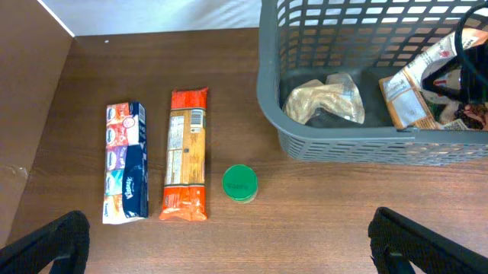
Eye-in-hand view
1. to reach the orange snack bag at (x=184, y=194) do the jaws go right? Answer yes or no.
no
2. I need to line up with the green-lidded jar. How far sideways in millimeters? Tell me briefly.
Roughly 9 mm left for the green-lidded jar.
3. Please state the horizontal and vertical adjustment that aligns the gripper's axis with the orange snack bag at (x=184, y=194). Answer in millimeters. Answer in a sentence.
It's 125 mm left and 259 mm down.
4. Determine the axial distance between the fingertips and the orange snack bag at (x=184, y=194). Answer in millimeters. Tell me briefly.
About 337 mm, forward only.
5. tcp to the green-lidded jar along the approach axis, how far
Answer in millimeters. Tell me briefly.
Roughly 310 mm ahead of the tips.
